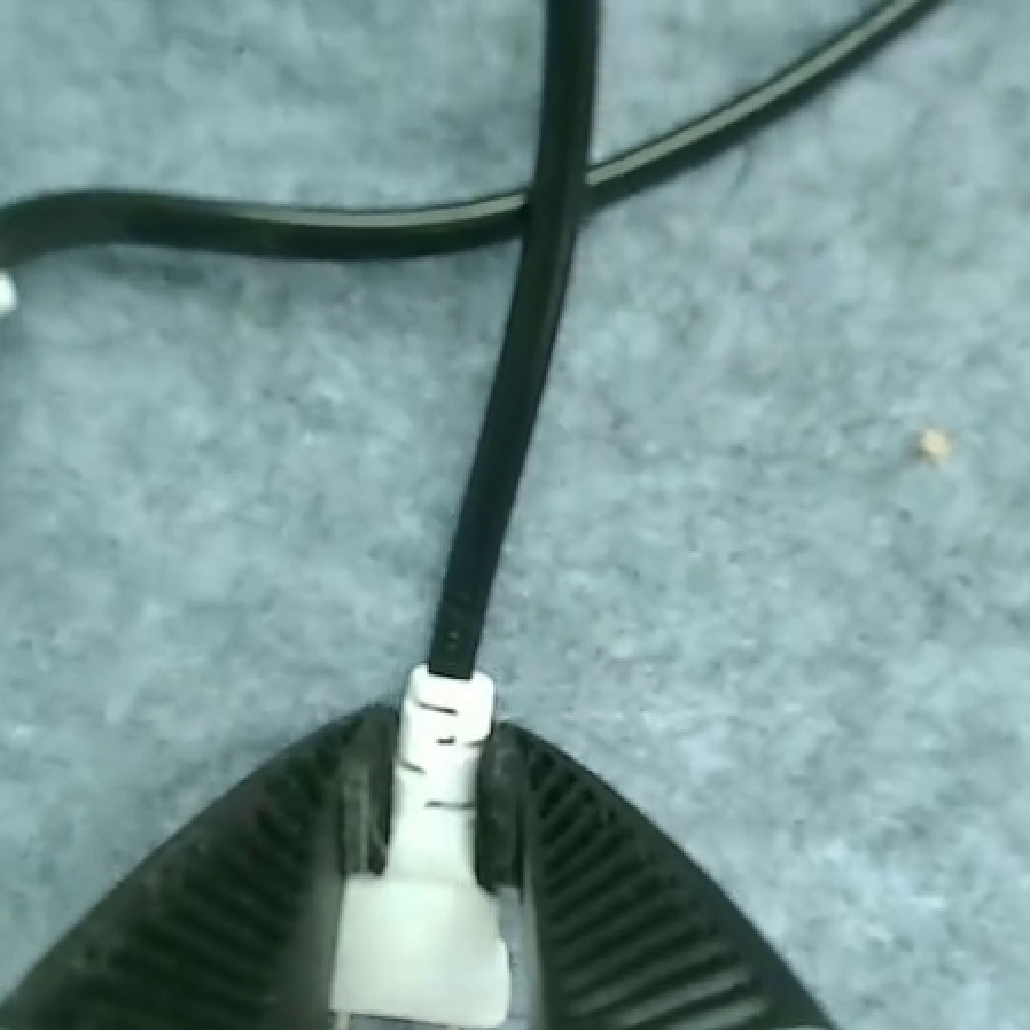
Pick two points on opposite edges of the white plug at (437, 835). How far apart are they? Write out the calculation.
Physical size ~ 3.8 cm
Edge pixels: (418, 1021), (453, 681)
Size in the image = sqrt((453 - 418)**2 + (1021 - 681)**2) = 342 px
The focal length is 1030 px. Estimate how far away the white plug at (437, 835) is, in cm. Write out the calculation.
Distance = focal length * physical size / size in the image = 1030 * 3.8 / 342 = 11.4 cm
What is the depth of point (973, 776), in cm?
11.8
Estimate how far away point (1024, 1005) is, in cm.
12.9
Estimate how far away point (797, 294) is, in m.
0.101
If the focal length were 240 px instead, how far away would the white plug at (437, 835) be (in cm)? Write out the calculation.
Distance = focal length * physical size / size in the image = 240 * 3.8 / 342 = 2.7 cm
